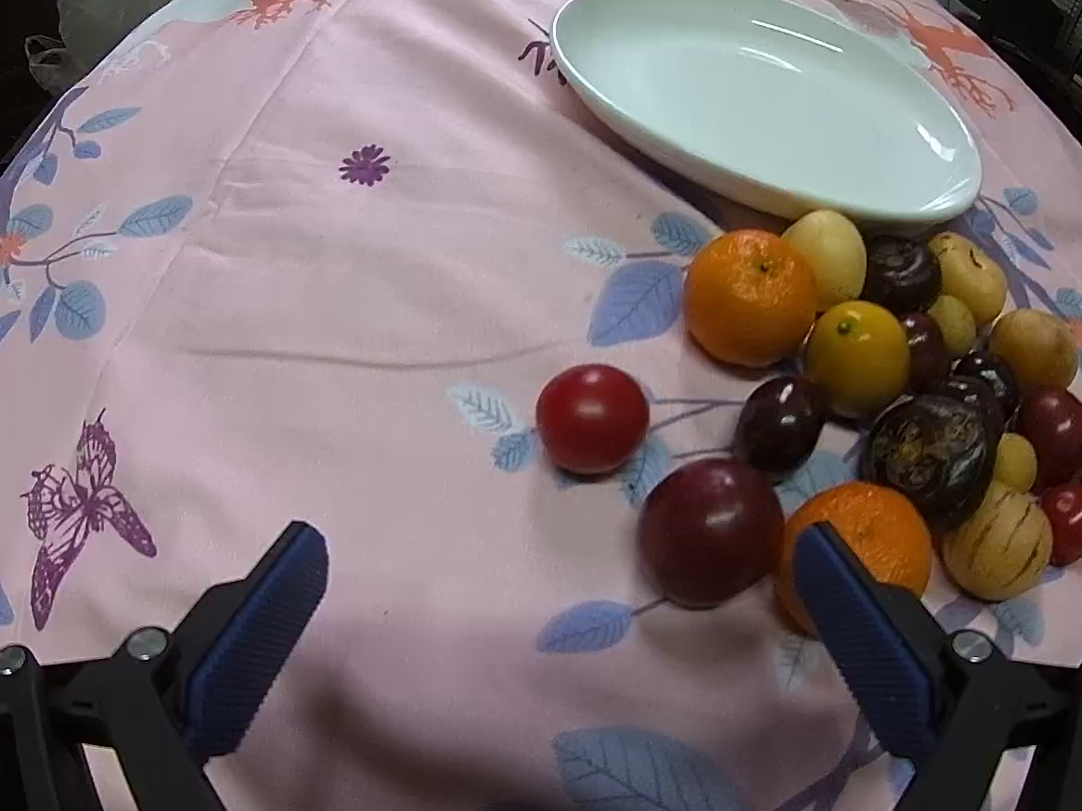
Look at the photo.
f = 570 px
Suppose a robot drags the white oval plate at (750, 93) a little to the right. Relative to the image, is that toward the centre or away from the centre?
1) away from the centre
2) toward the centre
1)
Which side of the frame should the arm head for if it wants to touch the dark red fruit at (714, 520): left or right?
1) right
2) left
1)
If the dark red fruit at (714, 520) were dragged vertically to the bottom of the photo, would the bottom-right quarter contain it?
1) yes
2) no
1)
